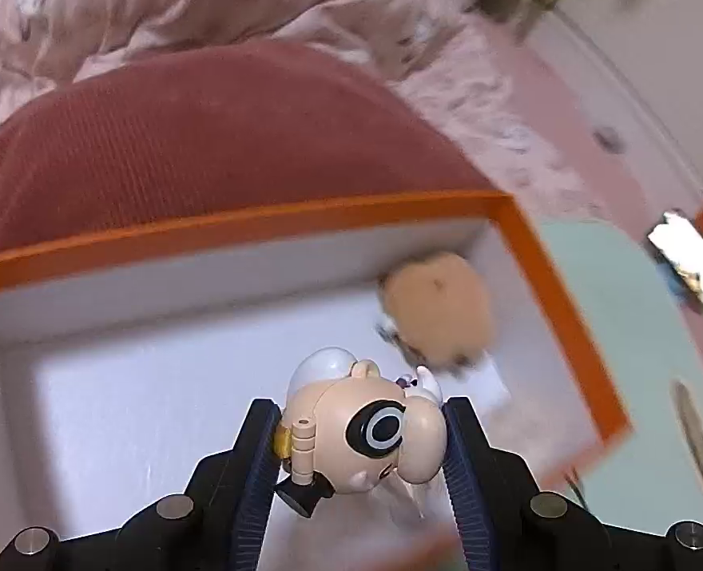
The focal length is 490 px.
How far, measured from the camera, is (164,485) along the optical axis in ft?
0.563

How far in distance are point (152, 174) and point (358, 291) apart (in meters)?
0.117

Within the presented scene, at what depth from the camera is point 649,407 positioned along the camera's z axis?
0.917 feet

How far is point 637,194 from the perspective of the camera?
0.771m

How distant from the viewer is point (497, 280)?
240 mm

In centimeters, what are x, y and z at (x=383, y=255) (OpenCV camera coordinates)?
(1.5, -1.4, 22.8)

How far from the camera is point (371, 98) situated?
33.8 centimetres

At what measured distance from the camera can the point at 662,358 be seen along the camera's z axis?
0.308 metres

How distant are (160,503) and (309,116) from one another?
24.4cm

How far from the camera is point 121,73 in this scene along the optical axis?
257 millimetres

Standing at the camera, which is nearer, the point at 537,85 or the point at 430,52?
the point at 430,52

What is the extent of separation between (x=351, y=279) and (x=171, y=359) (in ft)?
0.306

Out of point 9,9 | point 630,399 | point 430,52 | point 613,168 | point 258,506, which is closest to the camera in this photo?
point 258,506

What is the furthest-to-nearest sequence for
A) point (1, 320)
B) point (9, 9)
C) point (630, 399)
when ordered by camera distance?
point (9, 9) > point (630, 399) > point (1, 320)

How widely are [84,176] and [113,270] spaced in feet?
0.277

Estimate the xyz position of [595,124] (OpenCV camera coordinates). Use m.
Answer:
(0.481, -0.318, 0.853)

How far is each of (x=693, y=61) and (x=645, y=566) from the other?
3.012ft

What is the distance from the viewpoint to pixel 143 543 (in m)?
0.067

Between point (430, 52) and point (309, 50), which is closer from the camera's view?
point (309, 50)

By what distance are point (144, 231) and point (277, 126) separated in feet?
0.434

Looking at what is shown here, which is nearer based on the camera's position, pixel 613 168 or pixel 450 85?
pixel 450 85

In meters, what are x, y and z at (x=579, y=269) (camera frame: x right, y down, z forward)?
(0.160, -0.011, 0.320)

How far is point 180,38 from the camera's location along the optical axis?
0.435 m
